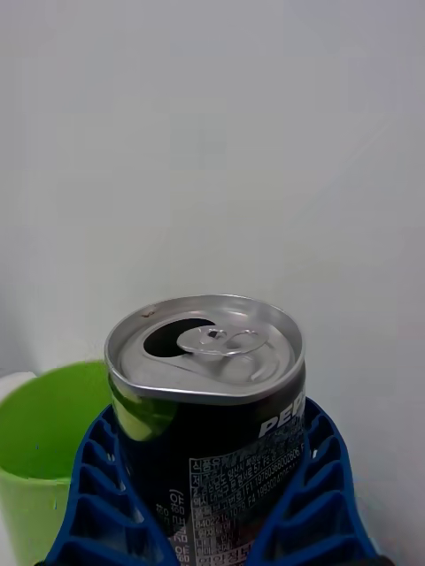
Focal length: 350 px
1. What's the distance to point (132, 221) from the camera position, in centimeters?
35.0 centimeters
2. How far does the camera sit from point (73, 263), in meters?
0.476 meters
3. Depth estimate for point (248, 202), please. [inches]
9.7 inches
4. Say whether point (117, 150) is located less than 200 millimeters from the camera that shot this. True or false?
false
